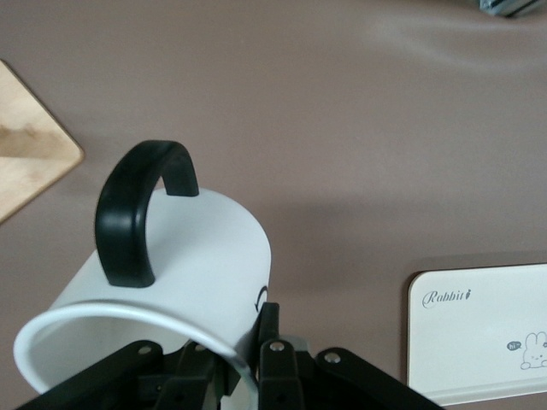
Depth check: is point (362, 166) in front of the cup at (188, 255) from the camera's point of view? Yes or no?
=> No.
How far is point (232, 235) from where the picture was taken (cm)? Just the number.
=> 15.1
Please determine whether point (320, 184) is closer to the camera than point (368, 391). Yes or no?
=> No.
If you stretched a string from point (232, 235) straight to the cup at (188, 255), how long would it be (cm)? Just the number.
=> 2.6
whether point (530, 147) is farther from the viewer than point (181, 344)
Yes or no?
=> Yes.
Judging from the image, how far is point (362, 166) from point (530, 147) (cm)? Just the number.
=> 29.7
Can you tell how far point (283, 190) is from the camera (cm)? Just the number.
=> 47.8
